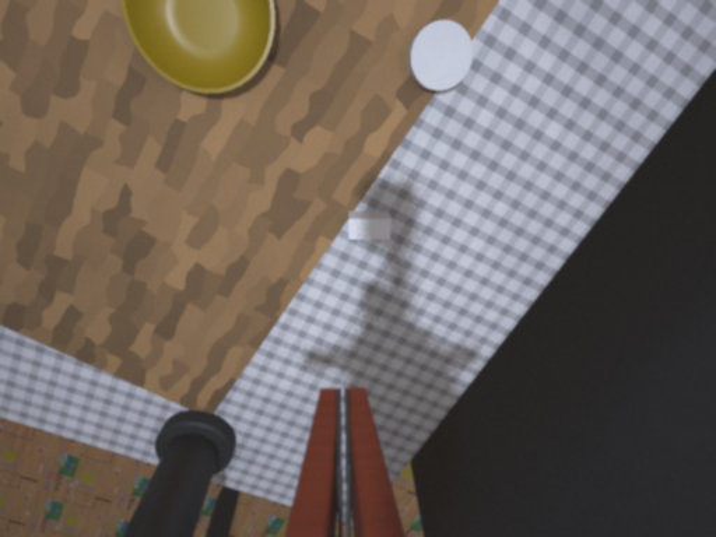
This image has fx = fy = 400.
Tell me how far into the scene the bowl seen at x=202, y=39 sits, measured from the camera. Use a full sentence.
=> Looking through the camera, the bowl seen at x=202, y=39 is about 12.4 inches away.
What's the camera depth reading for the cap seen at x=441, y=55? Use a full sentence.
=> Along the camera's viewing axis, the cap seen at x=441, y=55 is 12.3 inches out.
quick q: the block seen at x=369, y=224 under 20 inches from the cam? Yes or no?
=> Yes.
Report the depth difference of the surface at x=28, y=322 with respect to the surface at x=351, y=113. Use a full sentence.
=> Measured from the camera, the surface at x=28, y=322 sits behind the surface at x=351, y=113 by 2.8 inches.
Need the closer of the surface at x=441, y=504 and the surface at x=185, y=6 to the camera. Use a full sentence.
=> Of the surface at x=441, y=504 and the surface at x=185, y=6, the lower depth value goes to the surface at x=185, y=6.
